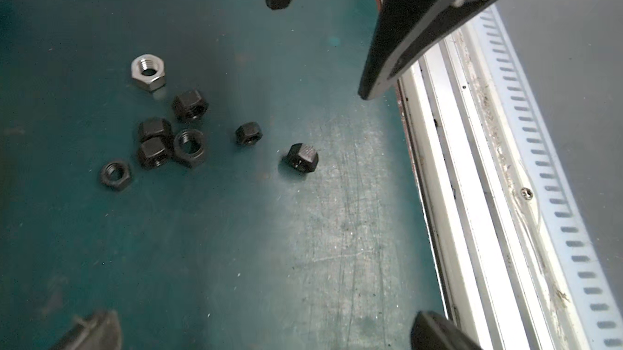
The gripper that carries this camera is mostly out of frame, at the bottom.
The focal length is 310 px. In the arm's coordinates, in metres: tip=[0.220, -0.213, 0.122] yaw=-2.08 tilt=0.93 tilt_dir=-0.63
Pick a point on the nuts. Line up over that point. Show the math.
Nuts: at (154, 129)
Where the gripper would land: (238, 322)
Gap right in the image ≈ -0.063 m
Gap up in the image ≈ 0.110 m
Image right, in the arm's axes = (cos(yaw), sin(yaw)) = (cos(-2.08), sin(-2.08)) = (-0.487, -0.873)
Image up, in the arm's axes = (-sin(yaw), cos(yaw)) = (0.873, -0.487)
Move = gap right · image right + gap up · image up = -0.063 · (-0.487, -0.873) + 0.110 · (0.873, -0.487) = (0.127, 0.001) m
New position = tip + move = (0.220, -0.213) + (0.127, 0.001) = (0.347, -0.212) m
Distance to move = √(0.127² + 0.001²) = 0.127 m
Already lined up (within 0.02 m)? 0.127 ≥ 0.02, so no
